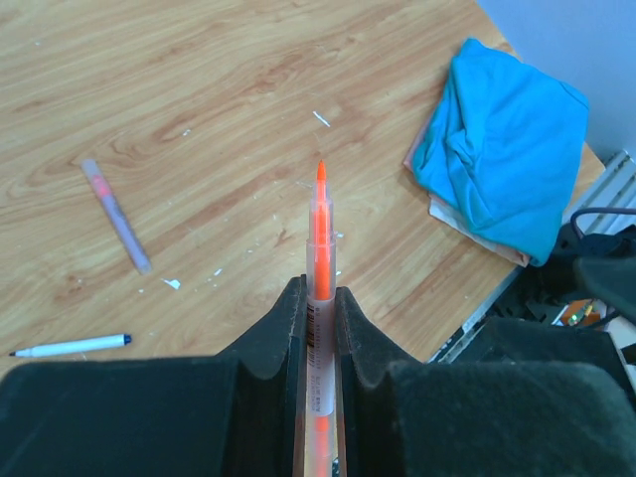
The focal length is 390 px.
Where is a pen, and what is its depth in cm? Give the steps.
Position in the image: (100, 186)
Opposite edges: (86, 160), (146, 272)
Size in pixels = sqrt((146 - 86)^2 + (272 - 160)^2) = 127 px
True size: about 12.0 cm
Depth = focal length * true size / size in pixels = 390 * 12.0 / 127 = 36.9 cm
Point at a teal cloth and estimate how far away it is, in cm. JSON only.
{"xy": [498, 153], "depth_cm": 50.6}
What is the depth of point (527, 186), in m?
0.503
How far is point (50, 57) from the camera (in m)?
0.380
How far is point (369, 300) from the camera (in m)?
0.423
